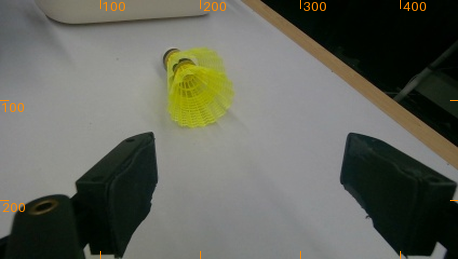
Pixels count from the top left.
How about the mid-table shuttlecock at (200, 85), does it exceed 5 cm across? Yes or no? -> Yes
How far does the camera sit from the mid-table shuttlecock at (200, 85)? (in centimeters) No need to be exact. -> 25 cm
